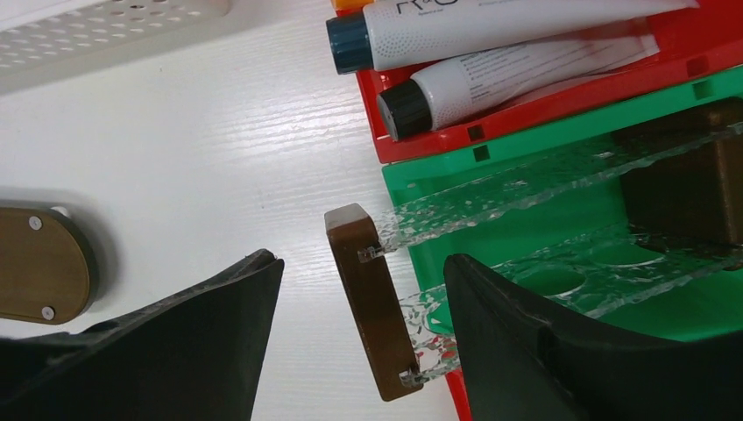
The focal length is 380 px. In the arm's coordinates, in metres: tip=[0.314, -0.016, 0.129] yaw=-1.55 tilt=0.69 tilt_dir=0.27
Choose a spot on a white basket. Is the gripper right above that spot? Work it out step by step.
White basket: pixel (53, 30)
Where the gripper would land: (362, 255)
Gap right in the image: about -0.201 m
Gap up in the image: about 0.106 m
Image right, in the arm's axes = (cos(yaw), sin(yaw)) = (cos(-1.55), sin(-1.55)) = (0.021, -1.000)
Image up, in the arm's axes = (-sin(yaw), cos(yaw)) = (1.000, 0.021)
Move = gap right * image right + gap up * image up = -0.201 * (0.021, -1.000) + 0.106 * (1.000, 0.021) = (0.102, 0.203) m
Target = tip + move = (0.314, -0.016) + (0.102, 0.203) = (0.416, 0.187) m
Length of the move = sqrt(0.102^2 + 0.203^2) = 0.227 m
Lined up (within 0.02 m)? 0.227 >= 0.02, so no
